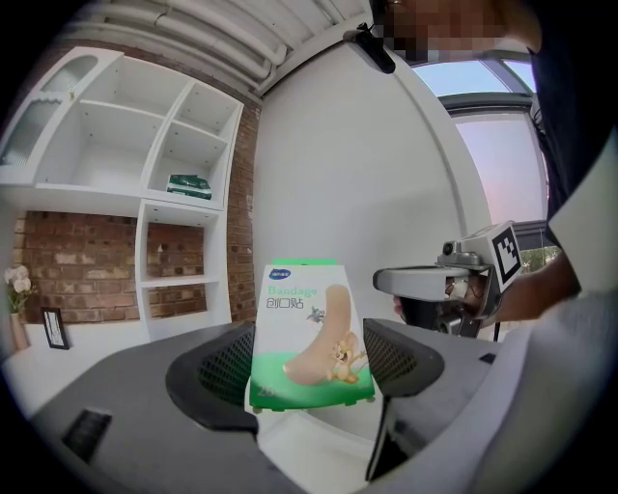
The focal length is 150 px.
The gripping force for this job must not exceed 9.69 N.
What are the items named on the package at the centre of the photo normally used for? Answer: They are normally used to cover and protect small cuts and wounds.
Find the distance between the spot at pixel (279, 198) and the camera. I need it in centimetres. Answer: ~81.0 centimetres
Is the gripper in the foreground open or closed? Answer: Partly open, around a package.
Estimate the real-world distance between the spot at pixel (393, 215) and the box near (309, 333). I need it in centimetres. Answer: ~51.2 centimetres
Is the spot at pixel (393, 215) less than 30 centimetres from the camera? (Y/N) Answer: N
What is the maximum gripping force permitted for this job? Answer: The maximum permitted gripping force is 9.69 N.
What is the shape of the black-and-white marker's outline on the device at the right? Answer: The marker has a square outline.
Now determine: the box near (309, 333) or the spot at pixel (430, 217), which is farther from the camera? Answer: the spot at pixel (430, 217)
